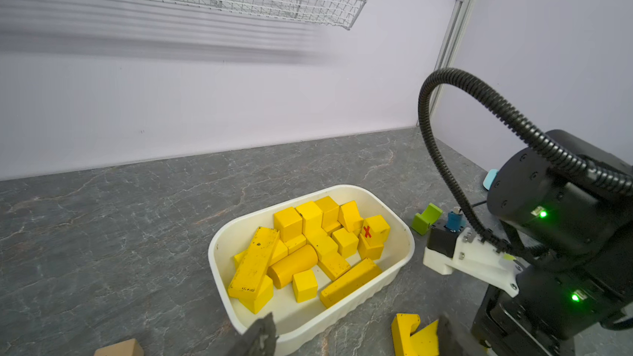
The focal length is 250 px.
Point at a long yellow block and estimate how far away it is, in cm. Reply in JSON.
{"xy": [244, 287], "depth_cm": 27.2}
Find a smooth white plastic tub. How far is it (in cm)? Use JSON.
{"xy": [291, 320], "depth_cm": 29.9}
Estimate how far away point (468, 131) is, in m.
0.760
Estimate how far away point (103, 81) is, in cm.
41.7
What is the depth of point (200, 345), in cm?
26.6
